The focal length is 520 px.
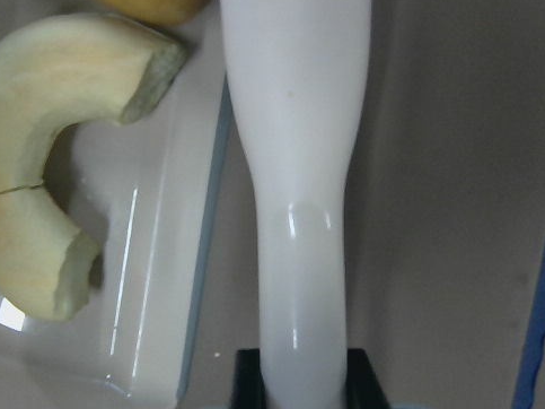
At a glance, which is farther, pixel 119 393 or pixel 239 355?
pixel 119 393

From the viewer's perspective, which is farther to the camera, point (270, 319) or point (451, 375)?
point (451, 375)

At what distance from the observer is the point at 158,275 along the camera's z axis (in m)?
0.201

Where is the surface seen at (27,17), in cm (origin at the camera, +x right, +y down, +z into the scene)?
(-8.9, -6.8, 18.6)

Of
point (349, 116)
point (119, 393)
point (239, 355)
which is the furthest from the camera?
point (119, 393)

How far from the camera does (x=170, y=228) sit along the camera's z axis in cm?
20.0

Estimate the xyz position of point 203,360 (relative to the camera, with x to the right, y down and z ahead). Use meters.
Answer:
(-0.028, 0.062, 0.210)

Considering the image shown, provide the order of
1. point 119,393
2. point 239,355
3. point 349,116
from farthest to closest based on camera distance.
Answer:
1. point 119,393
2. point 239,355
3. point 349,116

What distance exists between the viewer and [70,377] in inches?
7.93

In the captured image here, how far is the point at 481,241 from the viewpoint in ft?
0.705

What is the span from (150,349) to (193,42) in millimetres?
119

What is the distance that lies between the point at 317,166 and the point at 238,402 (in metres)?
0.060

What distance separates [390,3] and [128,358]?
0.170 meters

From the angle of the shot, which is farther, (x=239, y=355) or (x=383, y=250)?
(x=383, y=250)

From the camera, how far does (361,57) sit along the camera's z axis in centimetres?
13.0

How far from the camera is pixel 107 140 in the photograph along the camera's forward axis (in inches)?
7.62

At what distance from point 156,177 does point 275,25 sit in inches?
3.65

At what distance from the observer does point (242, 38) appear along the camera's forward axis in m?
0.127

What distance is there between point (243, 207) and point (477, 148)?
9.7 cm

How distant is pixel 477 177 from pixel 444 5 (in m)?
0.069

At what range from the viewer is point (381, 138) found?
8.14 inches

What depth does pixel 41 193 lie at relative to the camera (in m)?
0.184

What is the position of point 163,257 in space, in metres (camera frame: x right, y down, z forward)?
(-0.042, 0.020, 0.201)
